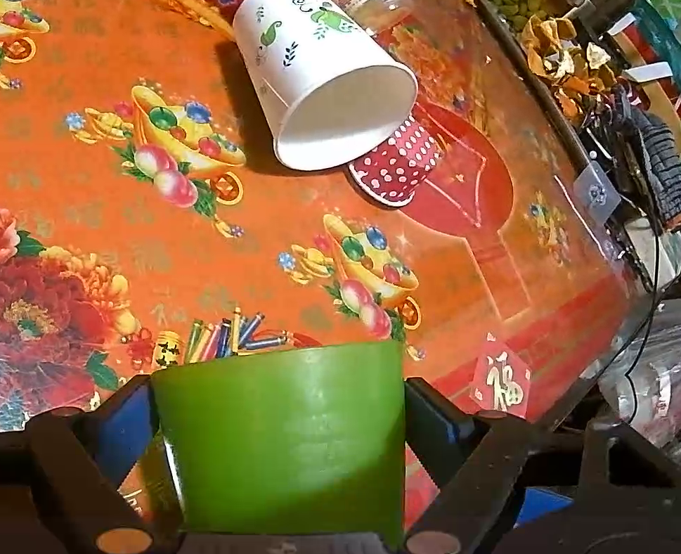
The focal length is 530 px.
- Is there a green plastic cup in view? True or false?
- true
- Is point (x=149, y=174) out past 38 centimeters from the camera? True or false?
- false
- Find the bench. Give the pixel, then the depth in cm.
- I'd need a view that shows the bench, and this one doesn't.
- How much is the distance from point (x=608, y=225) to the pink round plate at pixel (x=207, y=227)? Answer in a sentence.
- I can't answer that: there isn't a pink round plate in the photo.
